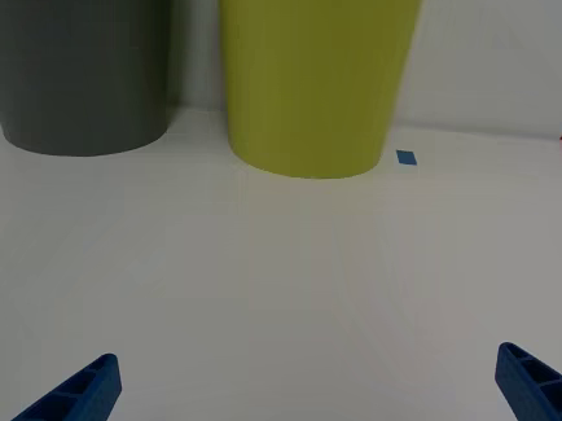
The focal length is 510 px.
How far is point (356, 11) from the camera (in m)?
0.392
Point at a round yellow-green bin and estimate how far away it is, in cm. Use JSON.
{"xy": [317, 17], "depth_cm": 39.2}
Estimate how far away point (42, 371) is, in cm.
24.7
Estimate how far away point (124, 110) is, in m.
0.464
